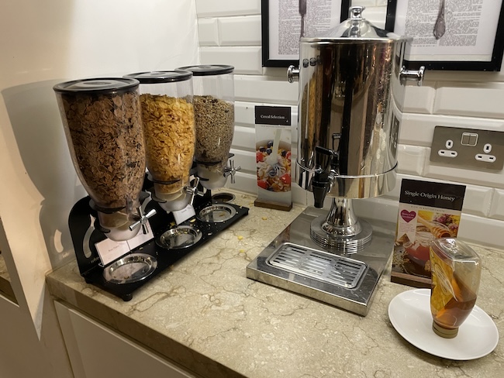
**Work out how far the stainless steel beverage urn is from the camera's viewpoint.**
The stainless steel beverage urn sits about 983 mm away.

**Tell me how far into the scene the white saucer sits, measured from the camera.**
Maybe 872 mm.

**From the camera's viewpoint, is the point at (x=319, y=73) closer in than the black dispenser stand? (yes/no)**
yes

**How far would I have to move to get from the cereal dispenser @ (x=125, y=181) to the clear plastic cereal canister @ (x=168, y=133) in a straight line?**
I'd say 126 mm.

